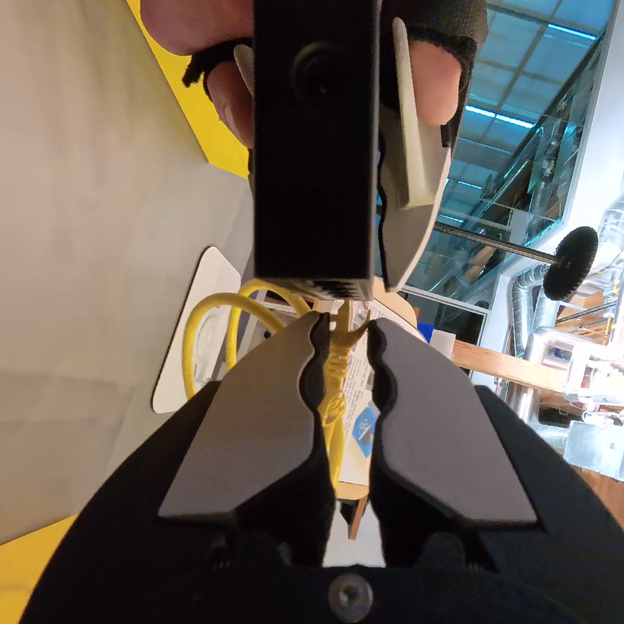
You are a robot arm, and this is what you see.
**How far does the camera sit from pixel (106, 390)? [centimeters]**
36.7 centimeters

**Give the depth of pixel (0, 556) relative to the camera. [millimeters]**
266 millimeters

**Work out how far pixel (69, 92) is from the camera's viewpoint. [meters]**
0.261 meters

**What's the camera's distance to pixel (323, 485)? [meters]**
0.073 meters

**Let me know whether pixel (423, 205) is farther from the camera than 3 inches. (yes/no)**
yes

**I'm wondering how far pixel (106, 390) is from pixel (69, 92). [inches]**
9.6 inches

